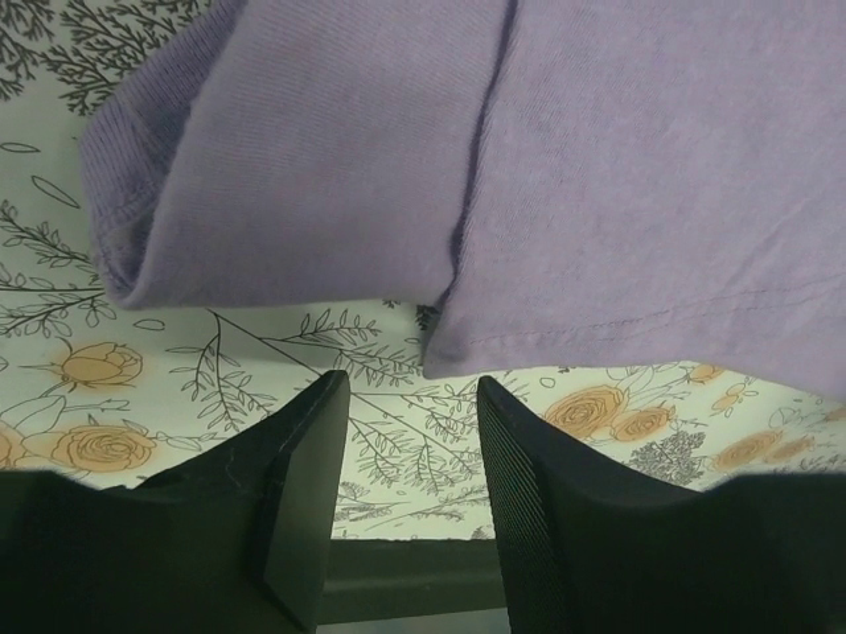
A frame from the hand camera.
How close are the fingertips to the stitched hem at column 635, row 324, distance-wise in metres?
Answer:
0.075
